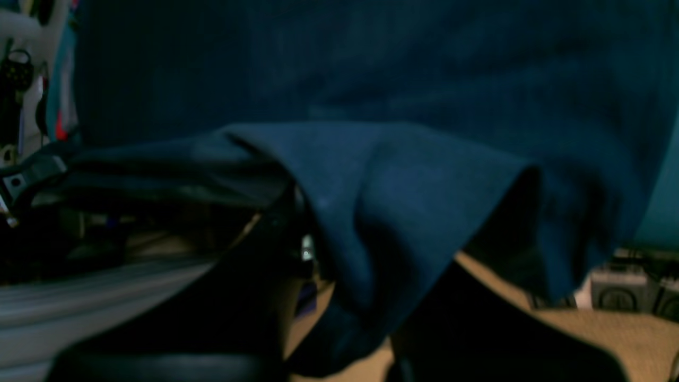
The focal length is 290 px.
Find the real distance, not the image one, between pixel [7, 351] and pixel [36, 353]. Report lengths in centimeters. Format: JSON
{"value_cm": 1.6}

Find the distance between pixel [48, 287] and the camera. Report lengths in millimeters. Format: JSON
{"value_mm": 225}

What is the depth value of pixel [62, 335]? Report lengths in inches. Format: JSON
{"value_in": 8.5}

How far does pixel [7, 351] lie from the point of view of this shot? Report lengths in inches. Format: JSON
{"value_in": 7.7}

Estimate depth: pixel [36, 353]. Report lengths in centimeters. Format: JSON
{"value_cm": 20.6}

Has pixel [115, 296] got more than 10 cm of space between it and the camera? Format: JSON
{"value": true}

